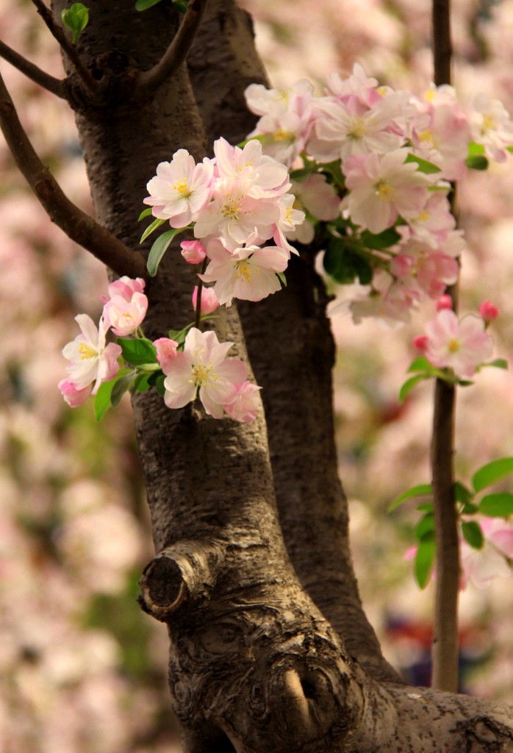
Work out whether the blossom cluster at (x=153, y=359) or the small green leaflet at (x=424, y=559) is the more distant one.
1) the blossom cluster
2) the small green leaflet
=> 2
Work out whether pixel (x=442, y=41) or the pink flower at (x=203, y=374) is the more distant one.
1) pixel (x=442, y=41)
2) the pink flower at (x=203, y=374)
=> 1
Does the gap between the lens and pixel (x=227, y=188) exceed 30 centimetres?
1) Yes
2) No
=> 1
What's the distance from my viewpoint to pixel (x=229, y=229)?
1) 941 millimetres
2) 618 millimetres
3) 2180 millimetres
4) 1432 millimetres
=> 2
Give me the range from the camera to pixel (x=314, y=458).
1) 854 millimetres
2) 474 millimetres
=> 1
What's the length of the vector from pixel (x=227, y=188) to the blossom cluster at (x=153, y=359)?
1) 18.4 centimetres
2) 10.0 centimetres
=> 2
